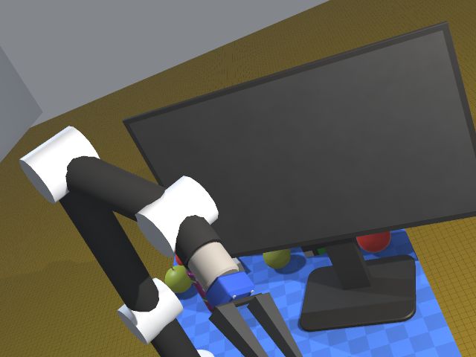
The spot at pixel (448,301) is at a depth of 2.06 m.
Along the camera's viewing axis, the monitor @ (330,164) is 0.99 m out.
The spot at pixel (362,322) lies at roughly 1.08 m from the camera.
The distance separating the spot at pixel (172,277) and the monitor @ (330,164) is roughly 0.54 m.
